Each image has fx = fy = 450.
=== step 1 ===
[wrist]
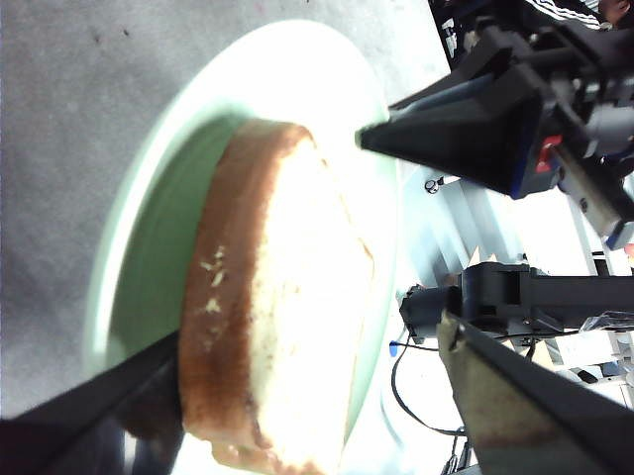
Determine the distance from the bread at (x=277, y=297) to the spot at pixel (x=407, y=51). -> 67.9 centimetres.
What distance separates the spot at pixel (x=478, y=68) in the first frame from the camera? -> 24.4 centimetres.
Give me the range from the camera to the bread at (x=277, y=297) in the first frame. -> 10.9 centimetres.
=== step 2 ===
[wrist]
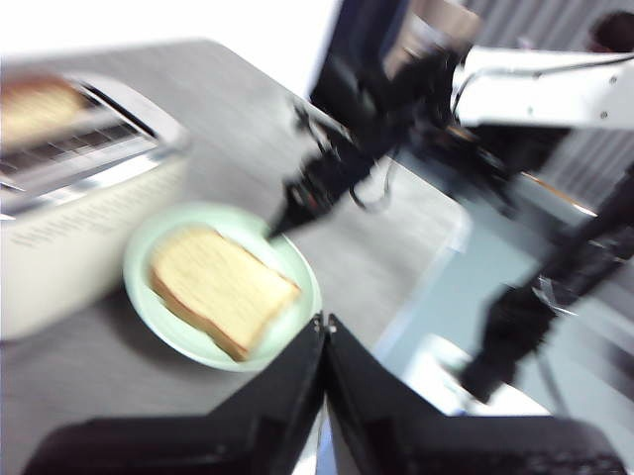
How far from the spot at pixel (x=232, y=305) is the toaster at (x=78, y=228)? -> 17.6 centimetres.
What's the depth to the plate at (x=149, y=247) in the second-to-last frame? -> 10.1 centimetres.
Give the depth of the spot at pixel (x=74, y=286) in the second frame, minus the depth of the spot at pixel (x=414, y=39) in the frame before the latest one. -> -27.4 centimetres.
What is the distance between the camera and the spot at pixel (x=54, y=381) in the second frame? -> 43.5 centimetres.
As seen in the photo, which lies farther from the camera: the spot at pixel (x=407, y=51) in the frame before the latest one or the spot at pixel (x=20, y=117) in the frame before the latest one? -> The spot at pixel (x=407, y=51) in the frame before the latest one.
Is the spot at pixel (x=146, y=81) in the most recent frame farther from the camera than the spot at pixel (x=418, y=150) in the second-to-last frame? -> Yes.
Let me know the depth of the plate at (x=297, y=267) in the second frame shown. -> 58.6 centimetres.
